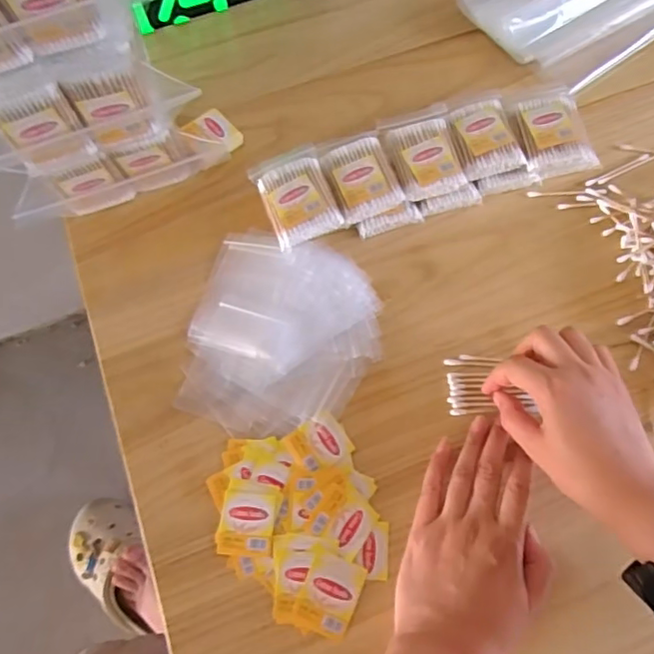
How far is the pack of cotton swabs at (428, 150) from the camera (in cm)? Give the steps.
Opposite edges: (409, 117), (439, 196)
Real size ≈ 7.7 cm
Size in the image = sqrt((439 - 409)^2 + (196 - 117)^2) = 85 px
Focal length ≈ 580 px
Distance from the camera = focal length * real size / size in the image = 580 * 7.7 / 85 = 52.5 cm
